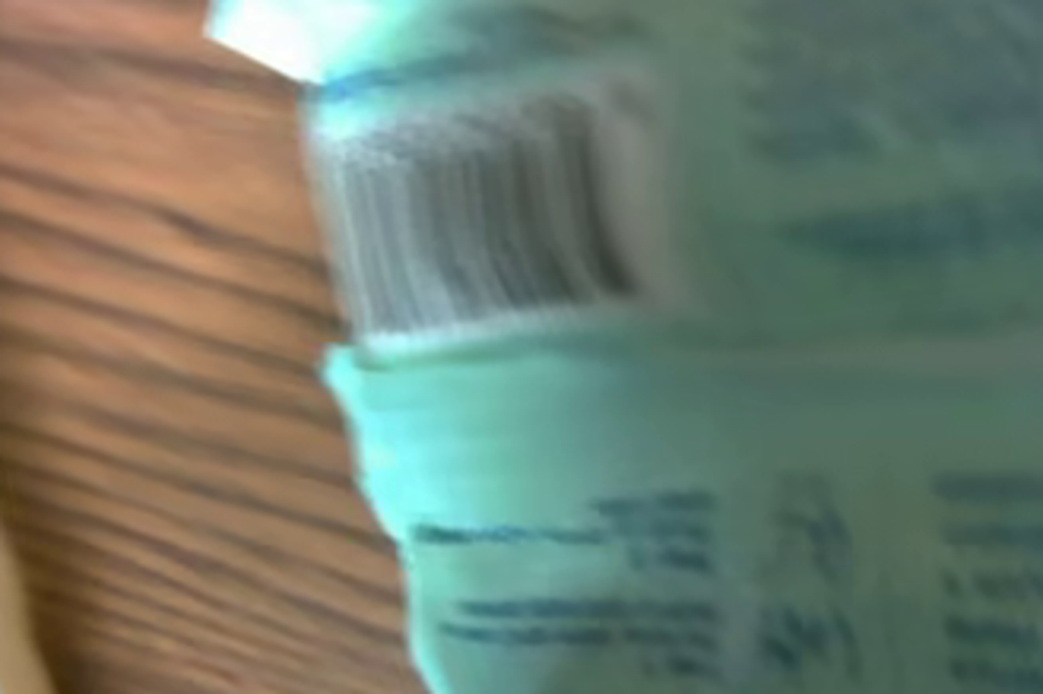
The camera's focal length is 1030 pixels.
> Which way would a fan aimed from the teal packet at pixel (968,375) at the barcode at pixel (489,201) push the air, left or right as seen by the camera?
left
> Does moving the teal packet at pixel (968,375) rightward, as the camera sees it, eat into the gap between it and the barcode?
no
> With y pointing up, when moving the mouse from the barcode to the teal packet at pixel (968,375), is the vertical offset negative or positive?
negative
